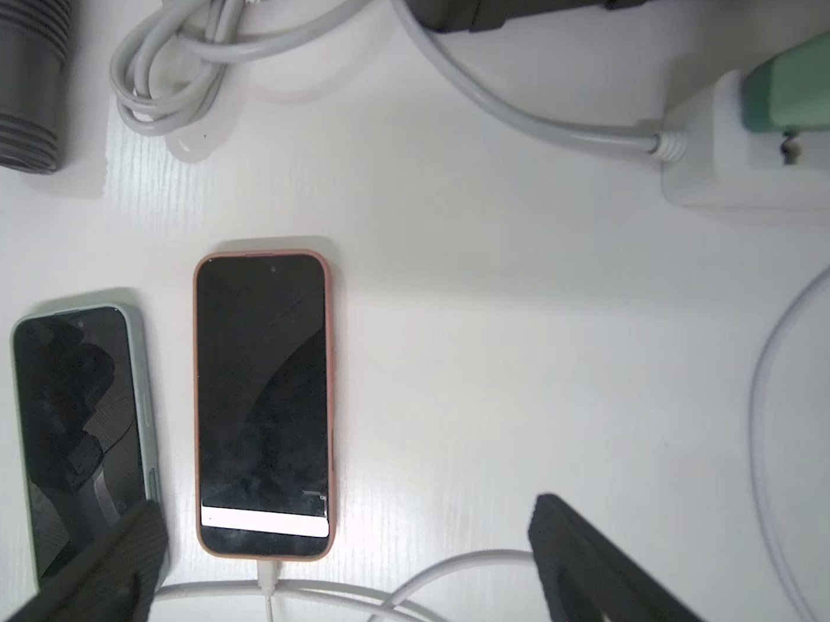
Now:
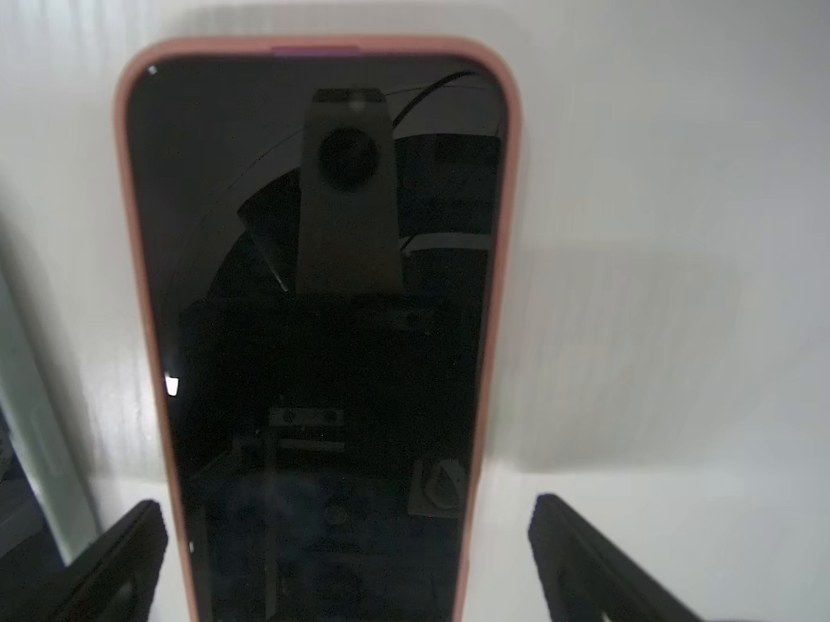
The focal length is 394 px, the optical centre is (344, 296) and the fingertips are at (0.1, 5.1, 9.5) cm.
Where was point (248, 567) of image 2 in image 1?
[226, 480]
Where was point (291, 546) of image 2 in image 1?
[247, 467]
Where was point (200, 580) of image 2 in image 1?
[202, 494]
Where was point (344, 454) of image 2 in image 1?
[271, 412]
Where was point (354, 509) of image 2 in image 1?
[276, 444]
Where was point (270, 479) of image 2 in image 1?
[239, 426]
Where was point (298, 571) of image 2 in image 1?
[250, 484]
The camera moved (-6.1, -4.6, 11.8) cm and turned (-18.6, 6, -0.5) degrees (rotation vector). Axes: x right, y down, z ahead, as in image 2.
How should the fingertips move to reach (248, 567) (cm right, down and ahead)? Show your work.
In image 1: (226, 480)
Lens distortion: small
Corrected for the turn = (226, 480) rotated by (18.6, -6, 0.5) degrees = (191, 343)
Disparity in y = 343 - 567 = -224 px
Pixels from centre = 343 - 296 = 47 px
Depth = (focal length * move down - pixels from centre * move ahead) / disparity = (394 * (-4.6) - 47 * 11.8) / (-224) = (-1812.4 - 554.6) / (-224) = -2367 / (-224) = 10.6 cm
Right of the camera ~ -2.6 cm
Down from the camera ~ 6.8 cm
Offset = (right, down, depth) - fingertips = (-2.6, 6.8, 10.6) - (0.1, 5.1, 9.5) = (-2.7, 1.7, 1.1) cm
Would the fingertips close on that exact spot? no
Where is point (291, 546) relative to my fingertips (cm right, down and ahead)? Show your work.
In image 1: (247, 467)
Lens distortion: small
Corrected for the turn = (247, 467) rotated by (18.6, -6, 0.5) degrees = (211, 331)
Disparity in y = 331 - 546 = -215 px
Pixels from centre = 331 - 296 = 35 px
Depth = (focal length * move down - pixels from centre * move ahead) / disparity = (394 * (-4.6) - 35 * 11.8) / (-215) = (-1812.4 - 413) / (-215) = -2225.4 / (-215) = 10.4 cm
Right of the camera ~ -1.4 cm
Down from the camera ~ 6.2 cm
Offset = (right, down, depth) - fingertips = (-1.4, 6.2, 10.4) - (0.1, 5.1, 9.5) = (-1.5, 1.1, 0.9) cm
Would the fingertips close on that exact spot? maybe
